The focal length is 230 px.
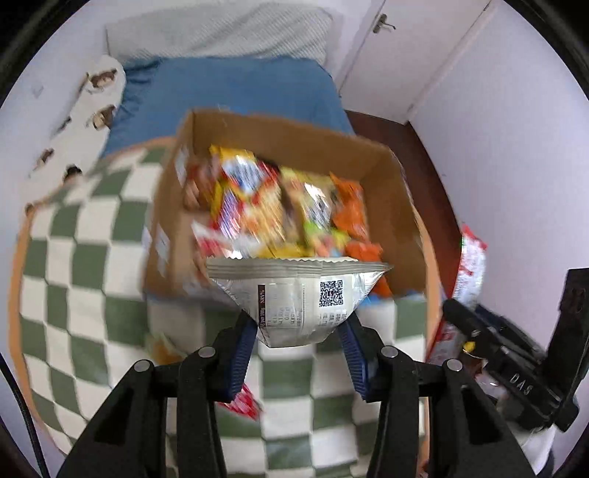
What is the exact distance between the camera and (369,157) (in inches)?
14.18

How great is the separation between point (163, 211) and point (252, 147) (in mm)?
176

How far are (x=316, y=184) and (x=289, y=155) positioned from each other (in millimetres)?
67

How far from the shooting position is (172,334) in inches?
10.11

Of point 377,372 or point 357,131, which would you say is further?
point 357,131

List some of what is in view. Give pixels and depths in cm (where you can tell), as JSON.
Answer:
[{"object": "white cushion", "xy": [85, 110]}, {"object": "red pack", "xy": [242, 404], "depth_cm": 25.0}, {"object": "grey pillow", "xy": [220, 33]}, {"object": "blue sheet", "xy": [235, 92], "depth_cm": 88.1}, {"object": "brown box", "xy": [279, 139], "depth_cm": 31.6}, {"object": "silver bag", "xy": [298, 294], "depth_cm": 10.4}]

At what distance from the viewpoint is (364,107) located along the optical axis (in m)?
1.699

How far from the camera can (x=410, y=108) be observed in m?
1.682

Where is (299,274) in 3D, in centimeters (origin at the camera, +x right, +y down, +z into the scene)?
(0.1, 1.2, 10.4)

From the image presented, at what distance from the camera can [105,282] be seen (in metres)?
0.235

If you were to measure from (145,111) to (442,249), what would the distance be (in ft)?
6.928

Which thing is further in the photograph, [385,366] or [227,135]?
[227,135]

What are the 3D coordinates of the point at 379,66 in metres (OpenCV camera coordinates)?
(0.642, -1.429, 1.261)

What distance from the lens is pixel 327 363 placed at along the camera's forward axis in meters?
0.313

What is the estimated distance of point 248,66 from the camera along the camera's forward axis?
97.2 cm

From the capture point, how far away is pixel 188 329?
26.5 cm

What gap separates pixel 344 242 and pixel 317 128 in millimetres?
179

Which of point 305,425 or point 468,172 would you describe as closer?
point 305,425
